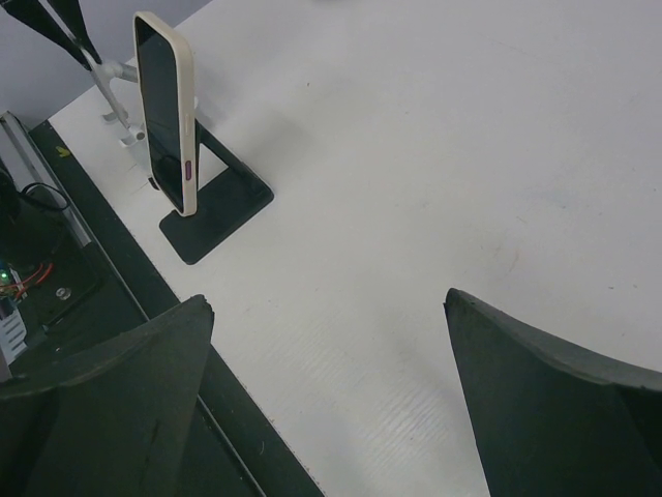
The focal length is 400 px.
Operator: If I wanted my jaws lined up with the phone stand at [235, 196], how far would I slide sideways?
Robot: Left: 10.1 cm
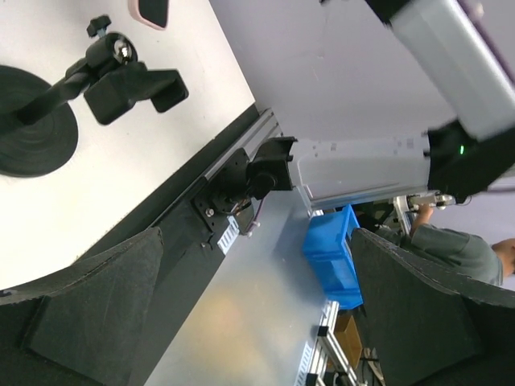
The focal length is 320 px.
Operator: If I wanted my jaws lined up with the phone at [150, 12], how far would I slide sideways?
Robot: Left: 12.0 cm
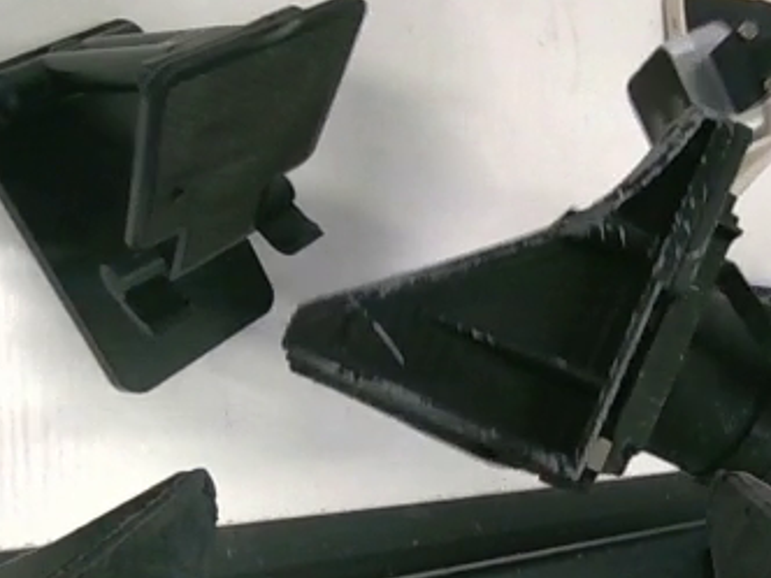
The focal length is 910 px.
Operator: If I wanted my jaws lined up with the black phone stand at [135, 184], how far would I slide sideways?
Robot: Left: 8.1 cm
